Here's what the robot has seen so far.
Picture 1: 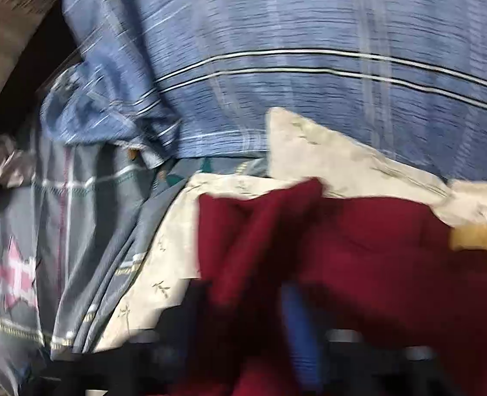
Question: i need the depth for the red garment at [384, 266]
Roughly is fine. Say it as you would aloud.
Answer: five inches

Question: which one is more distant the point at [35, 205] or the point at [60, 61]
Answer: the point at [60, 61]

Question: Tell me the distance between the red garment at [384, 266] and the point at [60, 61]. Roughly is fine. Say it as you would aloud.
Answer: twenty inches

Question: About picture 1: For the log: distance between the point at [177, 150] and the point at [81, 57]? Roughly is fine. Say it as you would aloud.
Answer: ten inches

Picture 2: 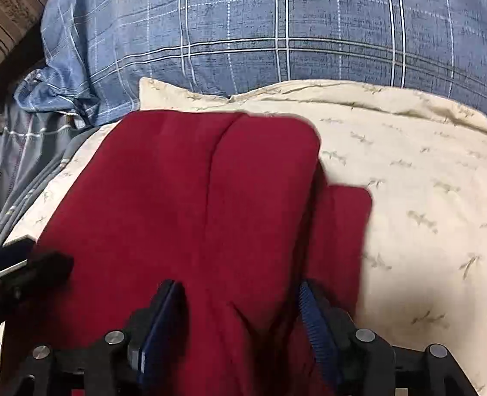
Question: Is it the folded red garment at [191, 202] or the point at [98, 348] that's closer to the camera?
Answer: the point at [98, 348]

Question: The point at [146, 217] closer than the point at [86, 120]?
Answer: yes

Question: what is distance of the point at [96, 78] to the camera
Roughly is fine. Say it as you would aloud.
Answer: eighteen inches

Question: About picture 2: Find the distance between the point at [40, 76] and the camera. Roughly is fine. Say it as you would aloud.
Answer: seventeen inches

